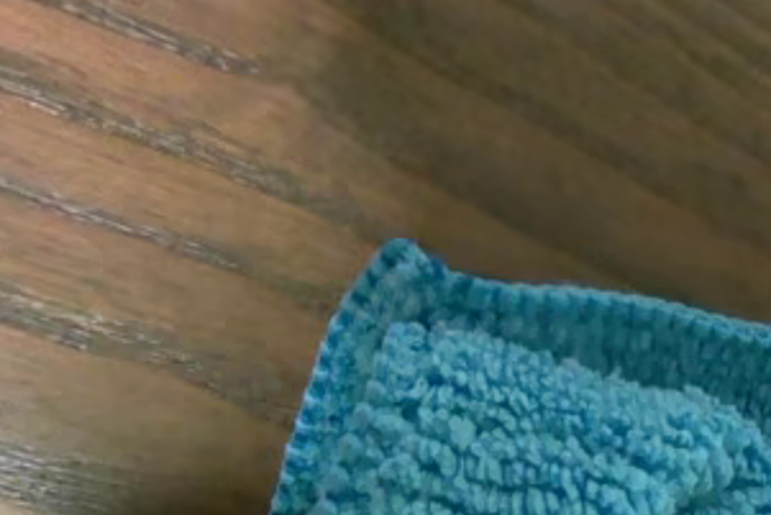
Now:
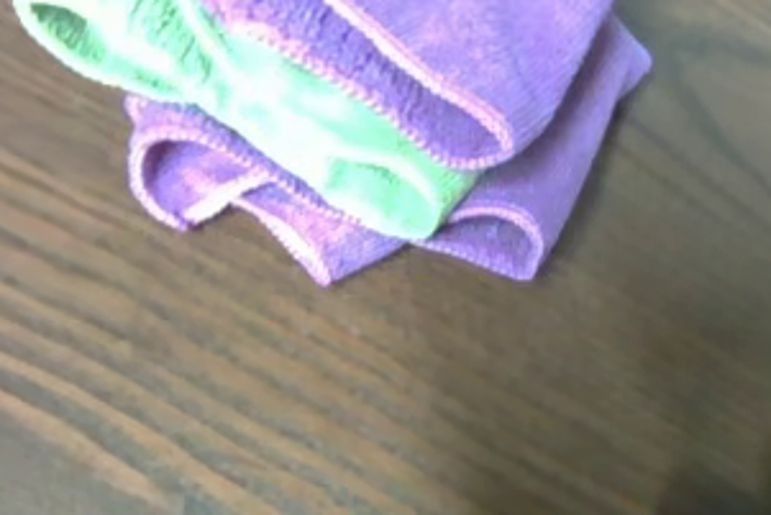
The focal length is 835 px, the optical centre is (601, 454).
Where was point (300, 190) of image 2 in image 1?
out of view
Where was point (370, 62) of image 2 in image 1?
out of view
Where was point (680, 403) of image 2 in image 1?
out of view
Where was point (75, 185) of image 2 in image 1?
out of view
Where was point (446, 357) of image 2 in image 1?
out of view
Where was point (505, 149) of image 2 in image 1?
out of view
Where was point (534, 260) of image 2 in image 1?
out of view
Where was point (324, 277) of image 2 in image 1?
out of view
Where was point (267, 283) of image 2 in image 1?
out of view
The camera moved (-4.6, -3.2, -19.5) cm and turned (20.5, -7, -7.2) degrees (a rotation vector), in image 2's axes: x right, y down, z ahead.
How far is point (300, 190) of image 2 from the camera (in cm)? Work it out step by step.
In image 1: out of view, so can't triangulate
Depth ≈ 25.6 cm
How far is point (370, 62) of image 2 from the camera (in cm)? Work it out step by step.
In image 1: out of view, so can't triangulate
Depth ≈ 21.2 cm
